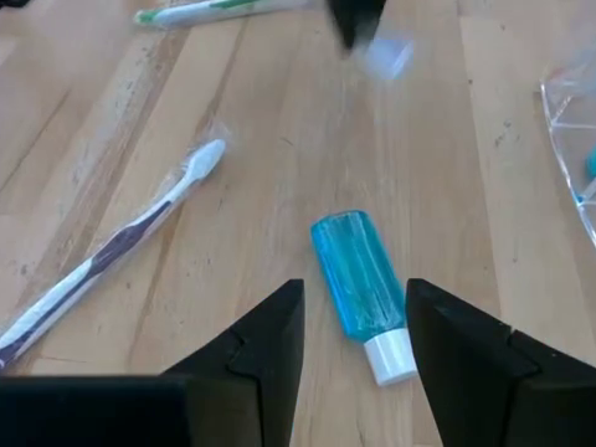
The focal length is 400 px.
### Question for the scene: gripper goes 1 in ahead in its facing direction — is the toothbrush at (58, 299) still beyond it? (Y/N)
Y

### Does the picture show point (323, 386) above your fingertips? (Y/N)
N.

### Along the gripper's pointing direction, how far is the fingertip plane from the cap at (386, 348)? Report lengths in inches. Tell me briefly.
The cap at (386, 348): 2.2 in.

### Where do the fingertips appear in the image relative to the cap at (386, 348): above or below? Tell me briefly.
In the image, the fingertips are above the cap at (386, 348).

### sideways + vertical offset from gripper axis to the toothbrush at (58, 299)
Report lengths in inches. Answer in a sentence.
That's 5.7 in to the left and 2.1 in down.

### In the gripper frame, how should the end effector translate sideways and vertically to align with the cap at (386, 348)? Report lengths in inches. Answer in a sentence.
The alignment correction needed for the cap at (386, 348) in the end effector's frame is 0.8 in to the right and 2.4 in down.

